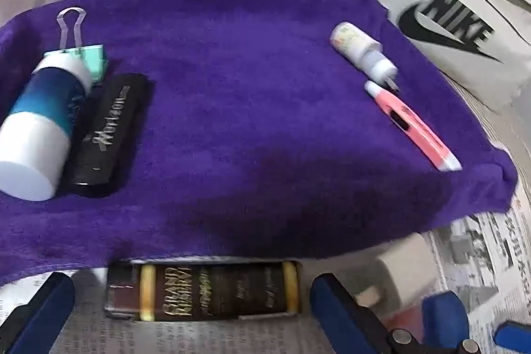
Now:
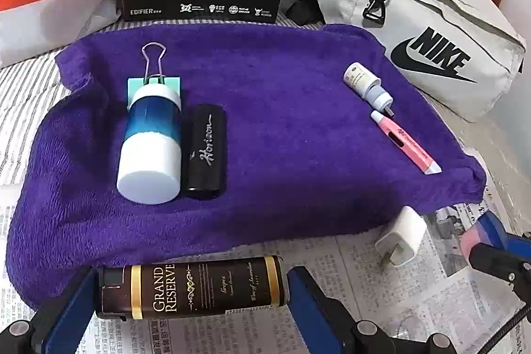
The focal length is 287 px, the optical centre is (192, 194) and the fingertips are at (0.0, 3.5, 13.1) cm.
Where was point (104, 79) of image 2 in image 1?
[26, 57]
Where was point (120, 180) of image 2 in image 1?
out of view
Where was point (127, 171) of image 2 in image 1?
out of view
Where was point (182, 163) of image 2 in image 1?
[70, 149]
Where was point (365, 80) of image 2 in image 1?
[359, 43]
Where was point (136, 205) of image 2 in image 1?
[19, 202]
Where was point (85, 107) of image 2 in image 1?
out of view
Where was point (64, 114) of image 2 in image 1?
out of view
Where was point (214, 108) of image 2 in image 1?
[137, 79]
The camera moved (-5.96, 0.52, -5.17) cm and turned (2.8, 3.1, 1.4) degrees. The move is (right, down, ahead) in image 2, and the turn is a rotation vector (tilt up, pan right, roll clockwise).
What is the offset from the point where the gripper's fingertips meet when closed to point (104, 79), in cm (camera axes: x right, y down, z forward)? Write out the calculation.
Same point in image 1: (26, 57)
Lens distortion: too large to triangulate
Estimated depth ≈ 22.0 cm
Right of the camera ≈ -7.4 cm
Down from the camera ≈ -9.6 cm
Offset = (right, down, depth) - fingertips = (-7.4, -9.6, 22.0) - (0.0, 3.5, 13.1) = (-7.4, -13.1, 8.9) cm
Between the fingers? no
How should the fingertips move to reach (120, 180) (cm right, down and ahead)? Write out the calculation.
Same point in image 1: out of view, so can't triangulate
Estimated depth ≈ 15.0 cm
Right of the camera = (x - centre x) × depth / focal length = (120 - 192) × 15.0 / 287 = -3.8 cm
Down from the camera = (y - centre y) × depth / focal length = (180 - 194) × 15.0 / 287 = -0.7 cm
Offset = (right, down, depth) - fingertips = (-3.8, -0.7, 15.0) - (0.0, 3.5, 13.1) = (-3.8, -4.2, 1.9) cm
Between the fingers? no
